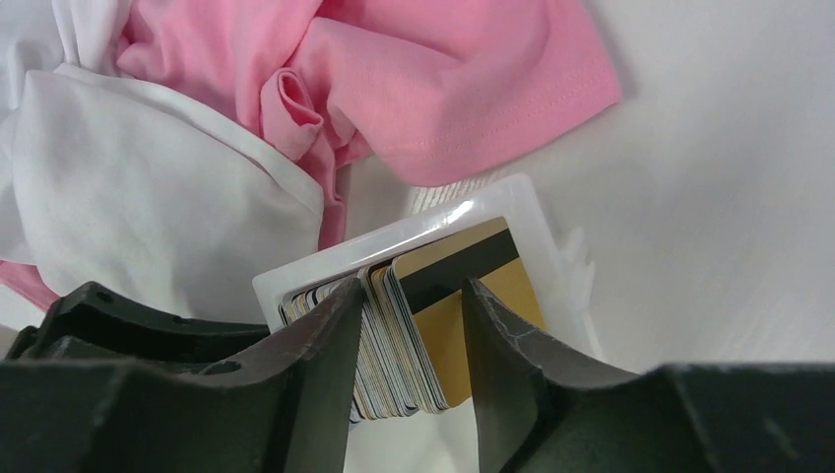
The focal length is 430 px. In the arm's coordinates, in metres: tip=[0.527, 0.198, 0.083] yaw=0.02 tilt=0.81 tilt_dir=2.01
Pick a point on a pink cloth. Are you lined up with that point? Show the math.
Pink cloth: pixel (439, 83)
Going straight down, the gripper lands at: (410, 285)
Error right in the image ≈ -0.004 m
Error up in the image ≈ 0.075 m
Image right, in the arm's axes = (cos(yaw), sin(yaw)) = (cos(0.02), sin(0.02)) = (1.000, 0.020)
Image up, in the arm's axes = (-sin(yaw), cos(yaw)) = (-0.020, 1.000)
Move = error right × image right + error up × image up = -0.004 × (1.000, 0.020) + 0.075 × (-0.020, 1.000) = (-0.005, 0.075) m
New position = tip + move = (0.527, 0.198) + (-0.005, 0.075) = (0.522, 0.273) m
Distance to move = √((-0.005)² + 0.075²) = 0.075 m
Lined up (within 0.02 m)? 0.075 ≥ 0.02, so no
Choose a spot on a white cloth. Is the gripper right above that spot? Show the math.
White cloth: pixel (169, 207)
Going straight down, the gripper lands at: (410, 285)
Error right in the image ≈ -0.141 m
Error up in the image ≈ 0.022 m
Image right, in the arm's axes = (cos(yaw), sin(yaw)) = (cos(0.02), sin(0.02)) = (1.000, 0.020)
Image up, in the arm's axes = (-sin(yaw), cos(yaw)) = (-0.020, 1.000)
Move = error right × image right + error up × image up = -0.141 × (1.000, 0.020) + 0.022 × (-0.020, 1.000) = (-0.141, 0.019) m
New position = tip + move = (0.527, 0.198) + (-0.141, 0.019) = (0.386, 0.217) m
Distance to move = √((-0.141)² + 0.019²) = 0.142 m
Lined up (within 0.02 m)? 0.142 ≥ 0.02, so no
